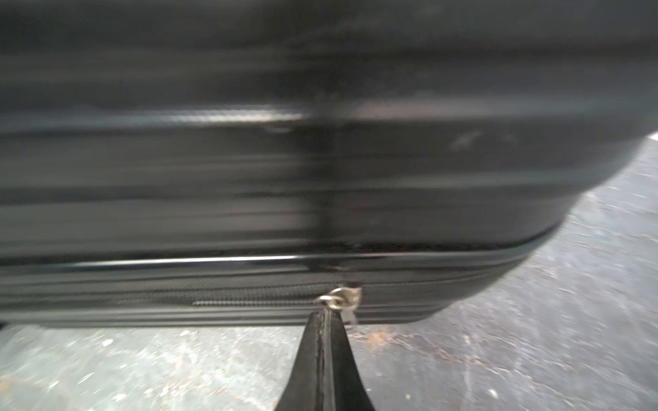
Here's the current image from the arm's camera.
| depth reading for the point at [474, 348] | 18 centimetres |
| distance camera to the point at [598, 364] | 17 centimetres |
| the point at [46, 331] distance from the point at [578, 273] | 44 centimetres |
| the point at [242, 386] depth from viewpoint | 16 centimetres |
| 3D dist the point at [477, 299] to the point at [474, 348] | 4 centimetres |
